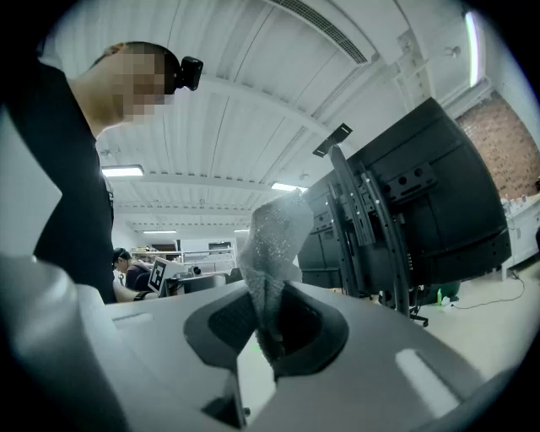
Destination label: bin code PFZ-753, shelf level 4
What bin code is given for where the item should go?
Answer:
PFZ-753
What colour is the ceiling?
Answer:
White
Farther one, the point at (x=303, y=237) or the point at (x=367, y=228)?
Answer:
point at (x=367, y=228)
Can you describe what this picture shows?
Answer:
A fisheye view of a bright indoor workspace shows a person wearing a head-mounted device, a translucent wrapped item near the gripper, and a large dark panel on a frame.
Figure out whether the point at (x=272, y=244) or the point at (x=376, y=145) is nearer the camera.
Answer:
point at (x=272, y=244)
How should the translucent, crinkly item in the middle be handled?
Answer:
Grip it gently and lift it slowly so the soft wrapping does not tear or slip.
